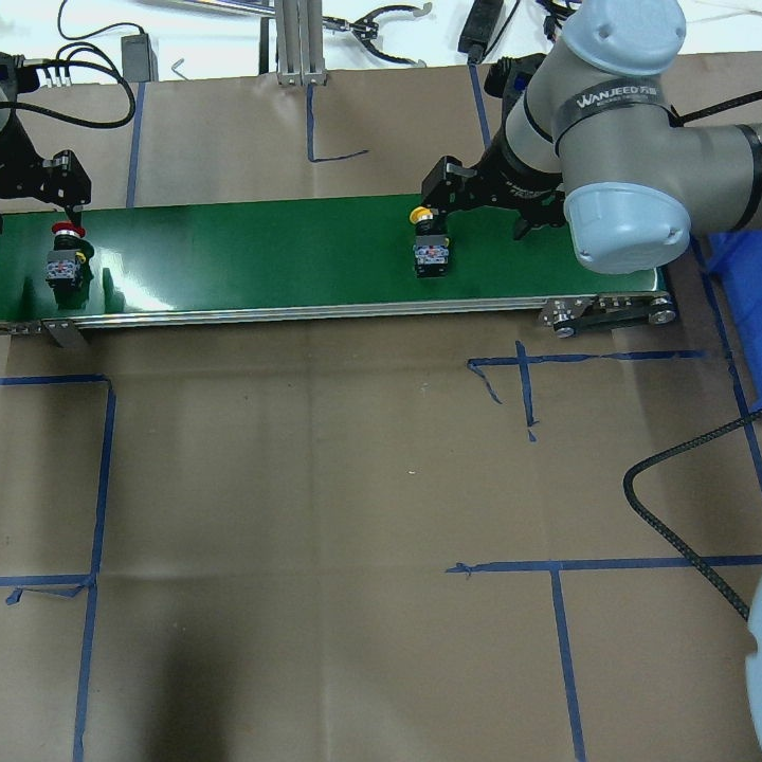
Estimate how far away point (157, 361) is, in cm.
90.3
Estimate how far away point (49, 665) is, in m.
0.77
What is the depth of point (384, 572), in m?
0.78
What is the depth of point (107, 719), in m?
0.74
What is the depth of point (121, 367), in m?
0.90
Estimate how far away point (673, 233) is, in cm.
49.4
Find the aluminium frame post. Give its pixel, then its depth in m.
(300, 22), 0.972 m
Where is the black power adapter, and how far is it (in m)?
(482, 19), 1.206 m
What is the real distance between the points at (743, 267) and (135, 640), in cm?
79.3
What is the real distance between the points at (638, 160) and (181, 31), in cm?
96.1
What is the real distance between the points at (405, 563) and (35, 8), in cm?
113.5
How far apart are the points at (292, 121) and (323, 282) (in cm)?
31.6
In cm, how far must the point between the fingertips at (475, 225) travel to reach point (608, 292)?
17.0
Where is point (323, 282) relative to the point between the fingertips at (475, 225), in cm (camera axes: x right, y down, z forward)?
-16.6, 5.5, 4.6
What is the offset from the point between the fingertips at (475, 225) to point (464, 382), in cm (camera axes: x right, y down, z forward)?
0.0, 17.2, 5.7
